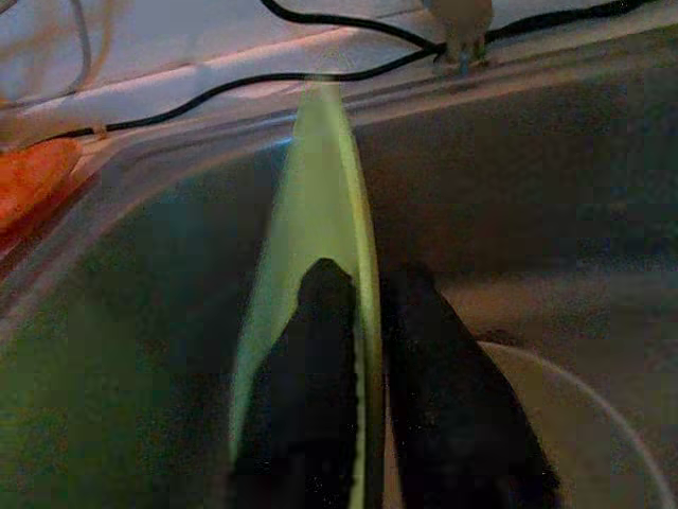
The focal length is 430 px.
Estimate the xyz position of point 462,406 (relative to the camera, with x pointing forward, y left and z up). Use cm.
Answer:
(5.8, -1.7, -2.2)

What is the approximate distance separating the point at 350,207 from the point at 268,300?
0.153 meters

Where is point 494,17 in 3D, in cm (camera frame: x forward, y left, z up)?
(32.5, -11.9, 17.6)

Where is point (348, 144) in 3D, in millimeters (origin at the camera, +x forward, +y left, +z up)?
(97, -2, 23)

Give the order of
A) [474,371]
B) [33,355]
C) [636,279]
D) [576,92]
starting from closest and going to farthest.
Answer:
1. [474,371]
2. [33,355]
3. [576,92]
4. [636,279]

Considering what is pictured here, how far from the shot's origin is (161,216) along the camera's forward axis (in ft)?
0.850

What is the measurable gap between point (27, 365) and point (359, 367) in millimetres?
177

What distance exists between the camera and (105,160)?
0.986ft

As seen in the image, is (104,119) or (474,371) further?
(104,119)

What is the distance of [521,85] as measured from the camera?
267mm

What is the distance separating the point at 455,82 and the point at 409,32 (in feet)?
0.181

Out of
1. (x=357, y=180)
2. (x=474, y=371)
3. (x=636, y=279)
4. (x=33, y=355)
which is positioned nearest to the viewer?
(x=474, y=371)

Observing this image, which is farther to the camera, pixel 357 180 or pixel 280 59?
pixel 280 59

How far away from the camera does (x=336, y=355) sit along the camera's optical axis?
65 mm

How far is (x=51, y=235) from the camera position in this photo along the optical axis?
227 millimetres

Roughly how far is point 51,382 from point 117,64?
25.9 cm

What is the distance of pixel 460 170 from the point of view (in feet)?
0.964

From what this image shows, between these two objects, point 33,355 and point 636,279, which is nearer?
point 33,355

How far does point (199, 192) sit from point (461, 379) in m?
0.244

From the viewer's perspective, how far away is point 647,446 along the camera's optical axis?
0.255 metres

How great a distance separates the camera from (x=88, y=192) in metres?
0.266

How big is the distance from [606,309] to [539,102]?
172 millimetres

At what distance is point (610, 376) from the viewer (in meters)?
0.294
